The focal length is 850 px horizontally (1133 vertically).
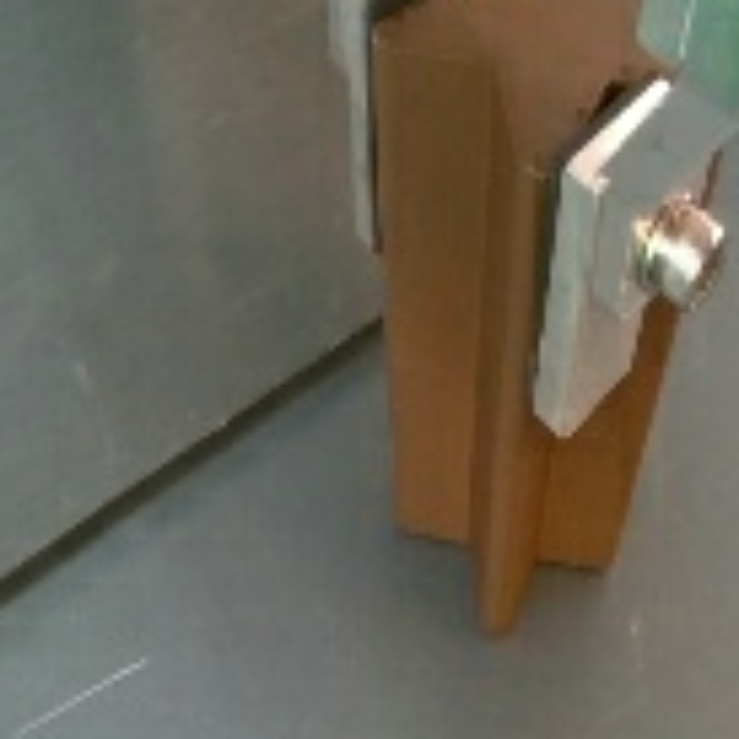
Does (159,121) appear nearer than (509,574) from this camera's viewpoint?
No

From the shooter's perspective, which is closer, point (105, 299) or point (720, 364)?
point (105, 299)

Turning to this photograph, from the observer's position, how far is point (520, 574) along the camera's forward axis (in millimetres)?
186

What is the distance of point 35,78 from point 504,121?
0.379 feet

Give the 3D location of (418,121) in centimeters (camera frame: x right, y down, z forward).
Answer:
(0.8, -3.0, 14.0)

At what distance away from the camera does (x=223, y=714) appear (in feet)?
0.607

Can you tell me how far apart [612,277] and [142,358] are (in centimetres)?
12.5

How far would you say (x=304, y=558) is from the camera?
20.3cm

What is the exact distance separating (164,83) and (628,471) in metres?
0.125

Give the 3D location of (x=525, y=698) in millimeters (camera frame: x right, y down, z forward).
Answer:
(35, 55, 183)

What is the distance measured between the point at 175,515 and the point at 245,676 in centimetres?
3.8

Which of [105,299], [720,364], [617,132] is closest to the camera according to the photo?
[617,132]

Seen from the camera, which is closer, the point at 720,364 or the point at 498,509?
the point at 498,509

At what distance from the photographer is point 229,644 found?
19.3 cm

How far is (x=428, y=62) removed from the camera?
0.441 ft

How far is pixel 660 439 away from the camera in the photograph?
21.4 cm

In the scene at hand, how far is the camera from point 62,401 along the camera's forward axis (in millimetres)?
198

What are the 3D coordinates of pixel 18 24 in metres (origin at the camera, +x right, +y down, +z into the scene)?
(-0.075, -0.056, 0.193)

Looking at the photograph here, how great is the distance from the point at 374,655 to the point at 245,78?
10.8cm

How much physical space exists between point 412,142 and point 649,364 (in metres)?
0.056

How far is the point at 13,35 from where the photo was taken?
0.631 feet

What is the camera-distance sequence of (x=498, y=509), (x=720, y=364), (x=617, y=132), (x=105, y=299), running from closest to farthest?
1. (x=617, y=132)
2. (x=498, y=509)
3. (x=105, y=299)
4. (x=720, y=364)

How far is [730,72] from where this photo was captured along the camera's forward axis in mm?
101
